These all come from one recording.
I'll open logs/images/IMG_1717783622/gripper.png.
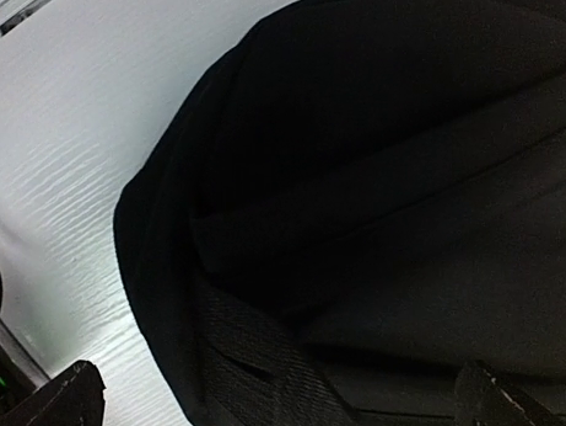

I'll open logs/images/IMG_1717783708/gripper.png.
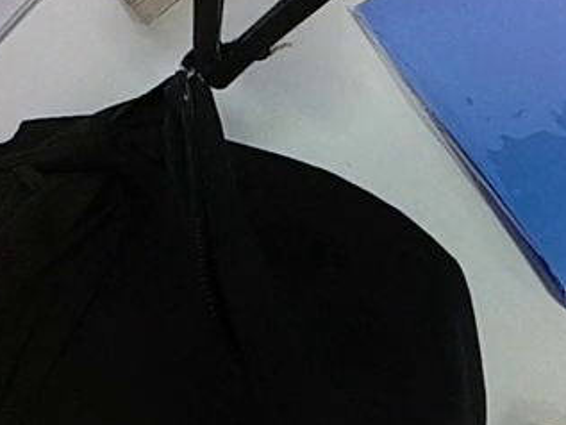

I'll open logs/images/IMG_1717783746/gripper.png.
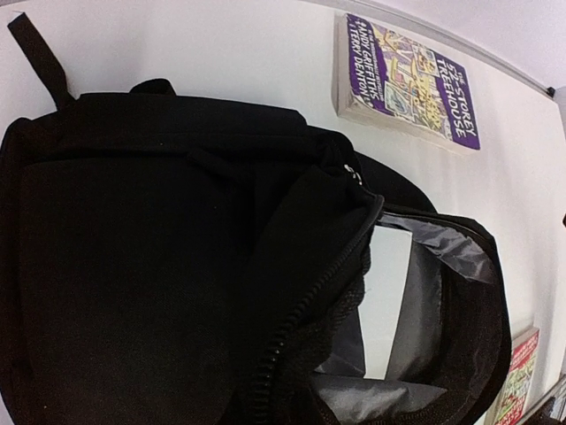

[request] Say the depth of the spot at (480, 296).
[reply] 23.3 centimetres.
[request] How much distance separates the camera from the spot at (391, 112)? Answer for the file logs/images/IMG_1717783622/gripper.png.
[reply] 18.4 centimetres from the camera.
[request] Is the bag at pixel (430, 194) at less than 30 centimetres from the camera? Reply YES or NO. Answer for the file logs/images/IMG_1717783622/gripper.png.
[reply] YES
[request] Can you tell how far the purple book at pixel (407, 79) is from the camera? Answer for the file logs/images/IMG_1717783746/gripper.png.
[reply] The camera is 29.8 centimetres from the purple book at pixel (407, 79).
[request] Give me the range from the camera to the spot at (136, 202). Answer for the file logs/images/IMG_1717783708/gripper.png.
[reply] The spot at (136, 202) sits about 30.1 centimetres away.
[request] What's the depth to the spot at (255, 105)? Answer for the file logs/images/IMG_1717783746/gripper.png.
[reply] Depth: 22.3 centimetres.
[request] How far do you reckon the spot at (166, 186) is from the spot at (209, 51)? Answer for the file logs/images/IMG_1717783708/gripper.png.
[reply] Straight line: 7.2 centimetres.
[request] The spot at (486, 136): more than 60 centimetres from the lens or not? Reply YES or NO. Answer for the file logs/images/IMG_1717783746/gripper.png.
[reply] NO
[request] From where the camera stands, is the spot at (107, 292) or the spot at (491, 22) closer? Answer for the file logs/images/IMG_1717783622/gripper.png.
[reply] The spot at (491, 22) is closer.
